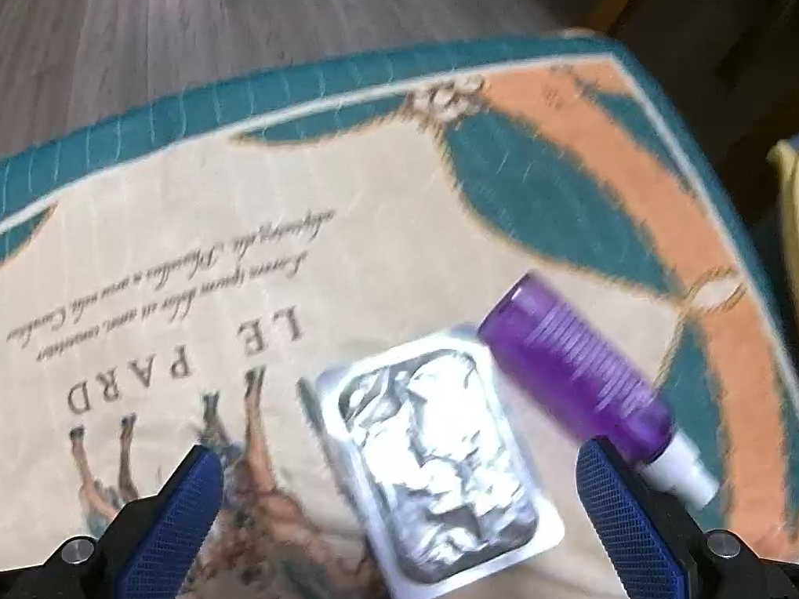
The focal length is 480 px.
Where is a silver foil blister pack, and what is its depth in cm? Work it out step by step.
Position in the image: (435, 451)
Endpoints: (349, 498), (514, 429)
Size in the image = √((514 - 349)² + (498 - 429)²) = 179 px
Real size ≈ 7.0 cm
Distance = focal length × real size / size in the image = 480 × 7.0 / 179 = 18.8 cm
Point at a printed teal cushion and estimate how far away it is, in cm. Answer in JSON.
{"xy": [165, 241], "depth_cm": 19.8}
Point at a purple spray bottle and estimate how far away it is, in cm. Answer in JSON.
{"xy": [580, 382], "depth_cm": 16.9}
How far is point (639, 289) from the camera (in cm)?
21.4
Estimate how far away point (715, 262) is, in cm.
22.2
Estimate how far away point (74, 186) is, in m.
0.199
